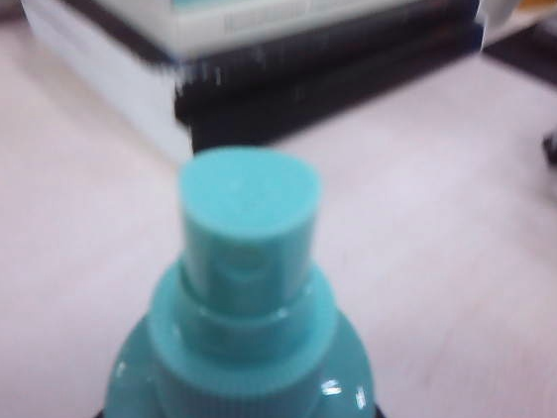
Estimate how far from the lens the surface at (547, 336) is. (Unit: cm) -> Around 18.0 centimeters
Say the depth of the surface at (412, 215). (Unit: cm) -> Around 22.5 centimeters
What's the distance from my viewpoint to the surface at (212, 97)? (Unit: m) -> Around 0.224 meters
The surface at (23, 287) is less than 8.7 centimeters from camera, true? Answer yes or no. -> No
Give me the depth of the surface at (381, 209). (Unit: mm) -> Around 226 millimeters
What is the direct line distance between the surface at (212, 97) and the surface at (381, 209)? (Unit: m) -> Around 0.101 meters
